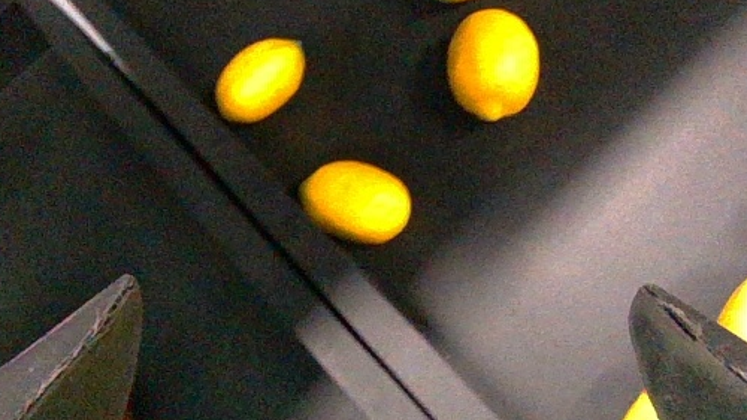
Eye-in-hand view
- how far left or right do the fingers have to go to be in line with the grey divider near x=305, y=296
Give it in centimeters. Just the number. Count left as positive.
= 3
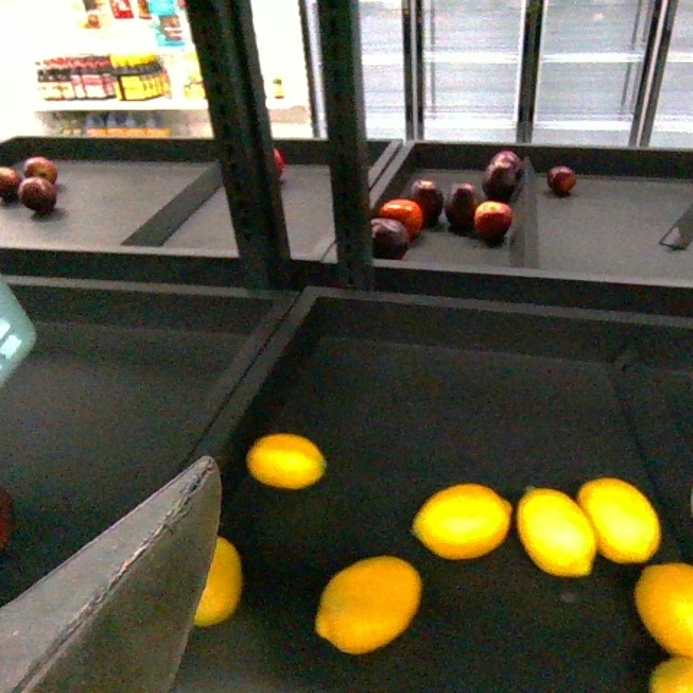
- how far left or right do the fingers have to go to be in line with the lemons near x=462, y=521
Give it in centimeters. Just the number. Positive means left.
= -4
